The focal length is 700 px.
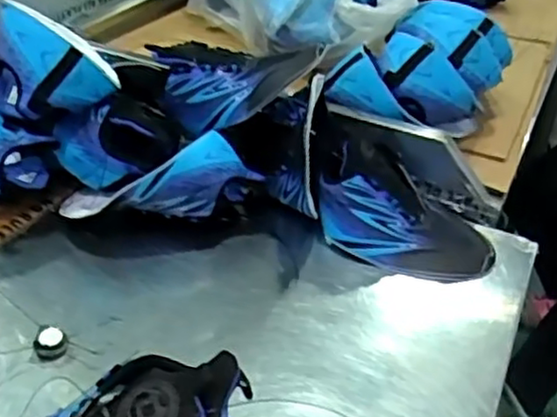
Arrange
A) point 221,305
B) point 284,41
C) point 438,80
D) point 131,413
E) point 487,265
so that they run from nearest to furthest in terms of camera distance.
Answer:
point 131,413
point 221,305
point 487,265
point 438,80
point 284,41

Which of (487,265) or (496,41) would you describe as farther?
(496,41)

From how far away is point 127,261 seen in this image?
0.711m

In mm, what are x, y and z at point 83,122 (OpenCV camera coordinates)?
(-207, -92, 734)

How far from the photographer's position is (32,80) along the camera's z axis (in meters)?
0.676

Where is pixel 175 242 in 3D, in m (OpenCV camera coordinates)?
(-0.109, 0.035, 0.735)

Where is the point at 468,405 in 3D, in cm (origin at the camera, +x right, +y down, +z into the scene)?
(15.7, 16.2, 59.0)

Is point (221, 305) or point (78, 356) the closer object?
point (78, 356)

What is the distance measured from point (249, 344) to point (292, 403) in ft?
0.234

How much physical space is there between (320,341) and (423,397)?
99mm

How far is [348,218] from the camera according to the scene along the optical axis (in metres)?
0.724

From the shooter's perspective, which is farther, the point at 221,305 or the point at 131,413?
the point at 221,305

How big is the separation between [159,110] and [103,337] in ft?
0.977

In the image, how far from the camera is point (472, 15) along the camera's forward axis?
36.58 inches

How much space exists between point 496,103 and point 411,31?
0.684ft

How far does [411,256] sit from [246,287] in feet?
0.569

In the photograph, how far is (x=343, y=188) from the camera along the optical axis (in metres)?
0.723

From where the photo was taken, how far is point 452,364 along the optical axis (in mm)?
627

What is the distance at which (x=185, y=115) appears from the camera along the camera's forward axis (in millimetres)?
778

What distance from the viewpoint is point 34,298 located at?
0.627 meters

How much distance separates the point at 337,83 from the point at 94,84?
11.49 inches

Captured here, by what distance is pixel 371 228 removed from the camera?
2.361 ft

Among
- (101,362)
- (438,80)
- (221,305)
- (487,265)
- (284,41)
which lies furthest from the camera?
(284,41)
